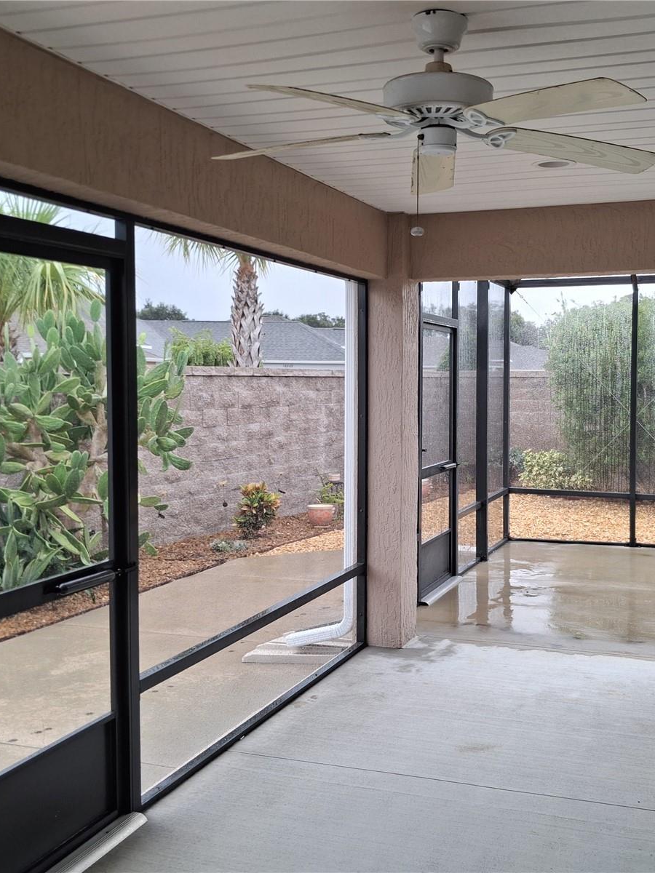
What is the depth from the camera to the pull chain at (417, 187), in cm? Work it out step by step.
Opposite edges: (418, 138), (418, 237)
True size parallel to the image plane ≈ 26.0 cm
Size in the image = 237 − 138 = 99 px
Focal length ≈ 910 px
Distance from the camera = focal length × true size ÷ size in the image = 910 × 26.0 ÷ 99 = 239.0 cm
